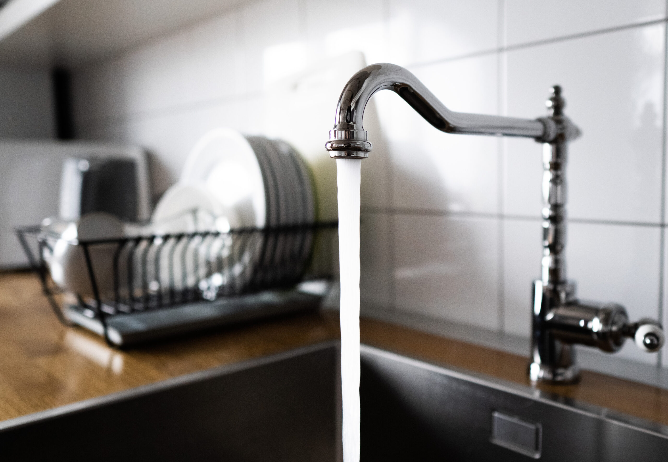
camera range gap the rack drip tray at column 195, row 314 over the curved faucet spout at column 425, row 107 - 31 centimetres.
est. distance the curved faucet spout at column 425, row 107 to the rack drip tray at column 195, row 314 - 46 centimetres.
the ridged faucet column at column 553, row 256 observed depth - 92 centimetres.
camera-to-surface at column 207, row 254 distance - 118 centimetres.
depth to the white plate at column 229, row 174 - 122 centimetres.
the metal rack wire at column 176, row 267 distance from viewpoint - 124 centimetres.
